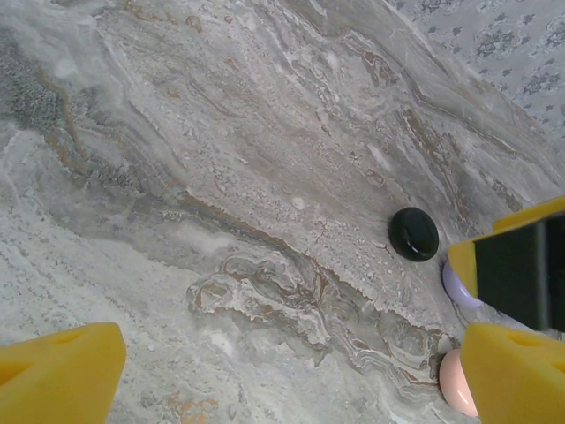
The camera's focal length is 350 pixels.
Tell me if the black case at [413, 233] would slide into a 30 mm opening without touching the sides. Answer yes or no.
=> No
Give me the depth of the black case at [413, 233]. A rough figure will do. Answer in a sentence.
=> The picture puts the black case at [413, 233] at a depth of 293 mm.
